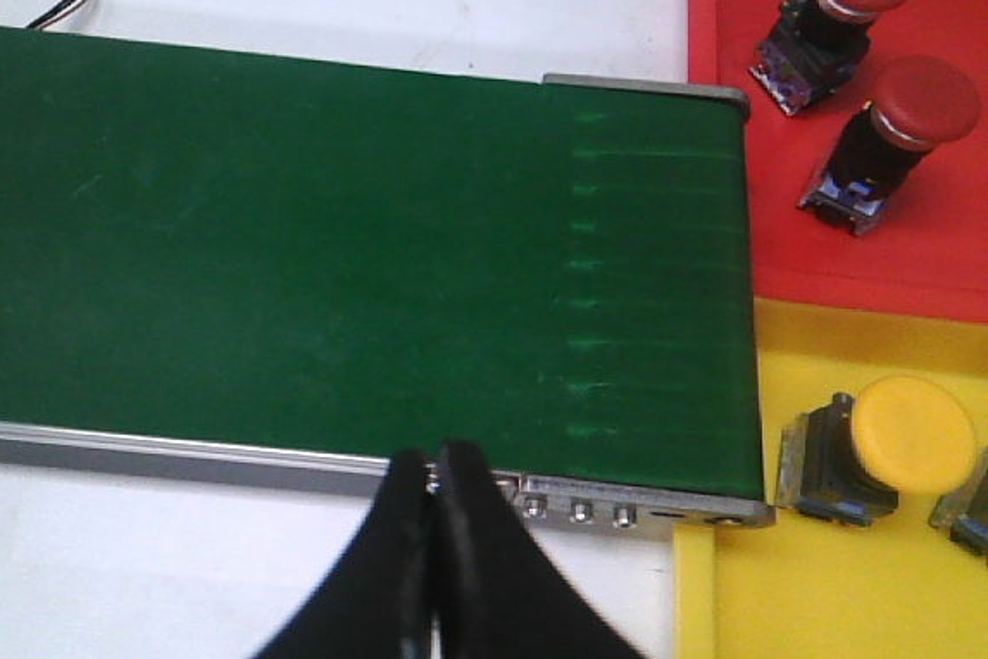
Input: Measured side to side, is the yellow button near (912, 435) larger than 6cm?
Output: no
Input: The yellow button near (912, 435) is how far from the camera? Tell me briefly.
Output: In this image, the depth of the yellow button near (912, 435) is roughly 26.3cm.
